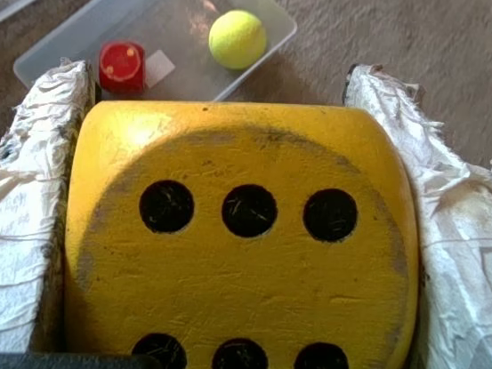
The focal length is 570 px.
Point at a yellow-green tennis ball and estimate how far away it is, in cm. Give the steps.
Position in the image: (236, 41)
Edge pixels: (216, 60), (257, 19)
Size in pixels = √((257 − 216)² + (60 − 19)²) = 58 px
Physical size ≈ 6.6 cm
Distance = focal length × physical size ÷ size in pixels = 570 × 6.6 ÷ 58 = 64.9 cm
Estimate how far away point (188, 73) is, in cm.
69.8
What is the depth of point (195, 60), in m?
0.70
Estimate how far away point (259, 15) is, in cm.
67.1
